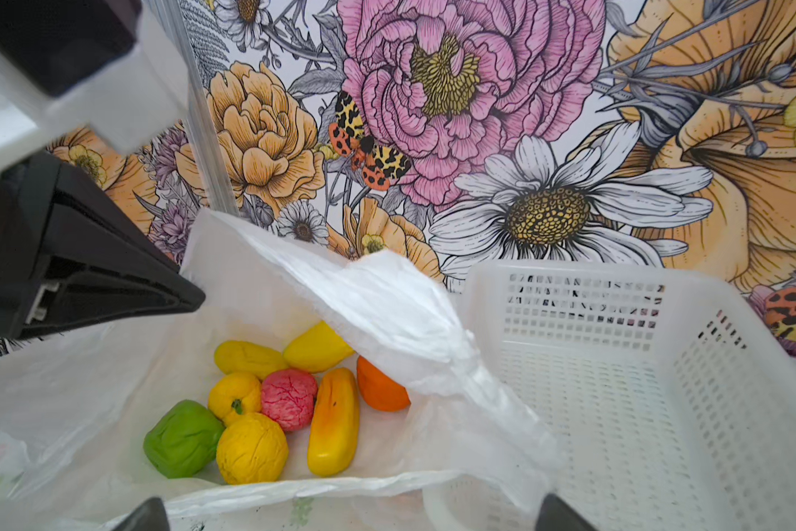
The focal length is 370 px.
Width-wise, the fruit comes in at 6.0 cm.
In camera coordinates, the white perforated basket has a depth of 37.2 cm.
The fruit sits 41.2 cm from the camera.
